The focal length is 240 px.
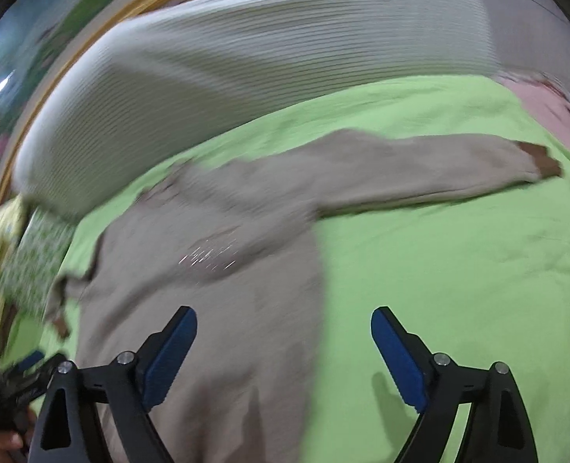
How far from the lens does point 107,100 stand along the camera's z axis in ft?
1.262

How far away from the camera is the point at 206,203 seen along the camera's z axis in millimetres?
397

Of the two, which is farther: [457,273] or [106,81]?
[106,81]

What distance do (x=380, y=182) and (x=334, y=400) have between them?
23.4 cm

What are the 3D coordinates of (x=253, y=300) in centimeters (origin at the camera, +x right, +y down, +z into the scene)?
(-3.3, 7.1, 24.4)

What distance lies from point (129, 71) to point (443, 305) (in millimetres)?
639

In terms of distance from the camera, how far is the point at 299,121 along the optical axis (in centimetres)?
44.3

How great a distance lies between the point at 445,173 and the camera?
9.34 inches

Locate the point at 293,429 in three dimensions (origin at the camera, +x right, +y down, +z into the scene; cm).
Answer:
(0.7, 15.7, 14.7)

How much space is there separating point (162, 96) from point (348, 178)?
1.403 ft

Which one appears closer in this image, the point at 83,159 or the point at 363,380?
the point at 363,380

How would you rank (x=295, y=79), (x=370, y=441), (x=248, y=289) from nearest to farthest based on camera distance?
(x=370, y=441)
(x=248, y=289)
(x=295, y=79)

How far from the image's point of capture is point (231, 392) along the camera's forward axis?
18.3 cm

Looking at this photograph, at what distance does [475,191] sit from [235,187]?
34.0cm

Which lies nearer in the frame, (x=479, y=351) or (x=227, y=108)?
(x=479, y=351)

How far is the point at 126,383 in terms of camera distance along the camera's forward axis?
56 mm

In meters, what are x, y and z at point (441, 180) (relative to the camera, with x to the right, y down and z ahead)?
(0.179, -0.061, 0.233)

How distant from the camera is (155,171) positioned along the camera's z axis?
20.31 inches

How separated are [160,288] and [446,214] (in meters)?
0.375

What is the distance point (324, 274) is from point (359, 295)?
0.041 metres

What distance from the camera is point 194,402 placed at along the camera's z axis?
0.606 feet

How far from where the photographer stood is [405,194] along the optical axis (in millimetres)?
241

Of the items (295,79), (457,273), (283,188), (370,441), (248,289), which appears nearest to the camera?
(370,441)
